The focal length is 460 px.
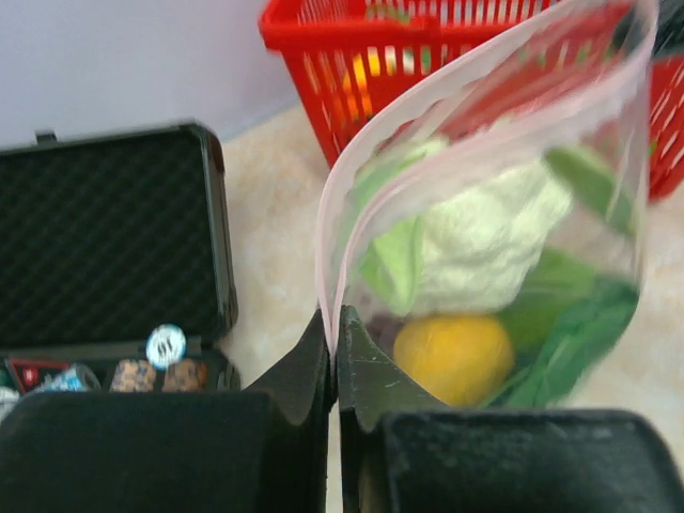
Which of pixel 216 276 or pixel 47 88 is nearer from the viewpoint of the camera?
pixel 216 276

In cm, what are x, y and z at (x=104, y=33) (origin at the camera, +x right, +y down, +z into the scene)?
(-29.3, -27.4, 55.8)

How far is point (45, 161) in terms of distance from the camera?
1.525 ft

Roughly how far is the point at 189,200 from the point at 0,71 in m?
0.30

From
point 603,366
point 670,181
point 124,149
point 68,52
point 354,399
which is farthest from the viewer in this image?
point 68,52

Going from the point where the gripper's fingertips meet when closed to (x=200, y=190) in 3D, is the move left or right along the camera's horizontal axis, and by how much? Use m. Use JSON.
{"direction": "left", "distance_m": 0.137}

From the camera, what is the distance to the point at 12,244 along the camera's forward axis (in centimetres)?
48.1

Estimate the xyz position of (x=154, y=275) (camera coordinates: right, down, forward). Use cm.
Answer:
(-19.0, 1.9, 46.3)

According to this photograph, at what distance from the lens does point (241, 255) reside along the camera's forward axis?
1.866 feet

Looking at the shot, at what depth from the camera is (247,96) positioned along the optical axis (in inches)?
28.60

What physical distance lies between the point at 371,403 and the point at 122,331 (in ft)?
1.48

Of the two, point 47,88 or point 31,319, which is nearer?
point 31,319

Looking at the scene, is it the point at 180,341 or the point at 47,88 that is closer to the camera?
the point at 180,341

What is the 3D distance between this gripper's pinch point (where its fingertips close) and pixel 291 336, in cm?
35.4

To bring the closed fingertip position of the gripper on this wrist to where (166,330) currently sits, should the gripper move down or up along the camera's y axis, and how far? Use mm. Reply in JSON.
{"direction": "down", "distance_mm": 52}

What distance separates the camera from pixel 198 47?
63.5 centimetres

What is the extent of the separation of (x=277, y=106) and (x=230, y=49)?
115 mm

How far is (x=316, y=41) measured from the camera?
39.4 cm

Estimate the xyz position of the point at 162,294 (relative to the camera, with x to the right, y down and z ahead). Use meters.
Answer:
(-0.181, 0.038, 0.462)

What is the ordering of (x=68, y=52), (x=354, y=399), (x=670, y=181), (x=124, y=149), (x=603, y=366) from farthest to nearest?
(x=68, y=52)
(x=670, y=181)
(x=124, y=149)
(x=603, y=366)
(x=354, y=399)

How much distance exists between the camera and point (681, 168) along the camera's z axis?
465mm

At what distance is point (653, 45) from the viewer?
0.654 ft

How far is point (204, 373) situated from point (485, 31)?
1.229ft

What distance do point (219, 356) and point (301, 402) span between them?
37.9cm

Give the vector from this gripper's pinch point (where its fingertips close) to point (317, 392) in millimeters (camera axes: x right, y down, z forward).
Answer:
(-3, 5, -65)

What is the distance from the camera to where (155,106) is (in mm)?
653

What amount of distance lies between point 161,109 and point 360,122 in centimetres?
34.1
